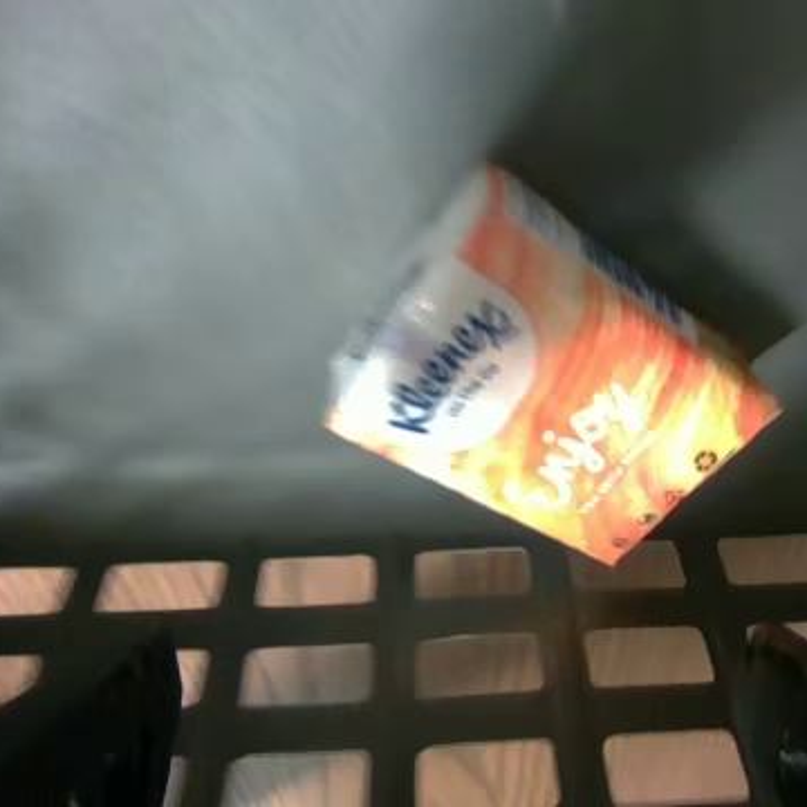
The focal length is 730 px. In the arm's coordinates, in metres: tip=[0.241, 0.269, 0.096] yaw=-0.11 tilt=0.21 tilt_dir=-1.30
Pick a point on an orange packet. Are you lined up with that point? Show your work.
Orange packet: pixel (532, 382)
Spot straight below the gripper: (434, 478)
Offset right in the image ≈ 0.016 m
Offset up in the image ≈ 0.017 m
Image right, in the arm's axes = (cos(yaw), sin(yaw)) = (cos(-0.11), sin(-0.11)) = (0.994, -0.110)
Image up, in the arm's axes = (-sin(yaw), cos(yaw)) = (0.110, 0.994)
Move = offset right · image right + offset up · image up = 0.016 · (0.994, -0.110) + 0.017 · (0.110, 0.994) = (0.018, 0.015) m
Goal = tip + move = (0.241, 0.269) + (0.018, 0.015) = (0.259, 0.284) m
Distance to move = √(0.018² + 0.015²) = 0.023 m
Lined up (within 0.02 m)? 0.023 ≥ 0.02, so no
